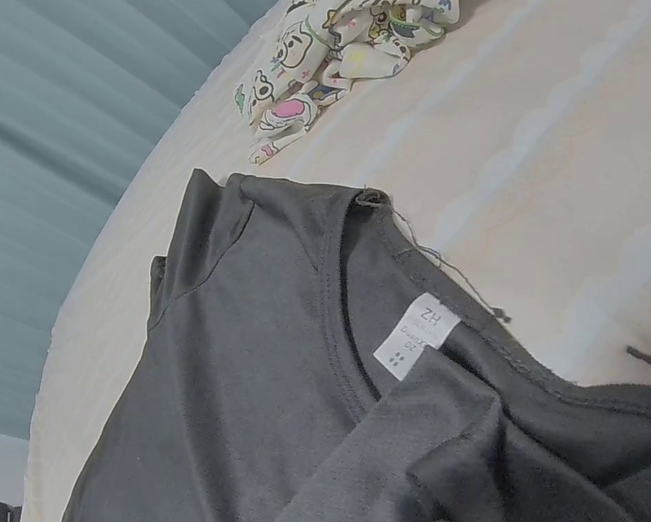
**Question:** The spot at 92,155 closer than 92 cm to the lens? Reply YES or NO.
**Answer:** NO

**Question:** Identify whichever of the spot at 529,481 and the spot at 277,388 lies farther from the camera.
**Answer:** the spot at 277,388

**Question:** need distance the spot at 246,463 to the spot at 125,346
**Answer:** ~30.8 cm

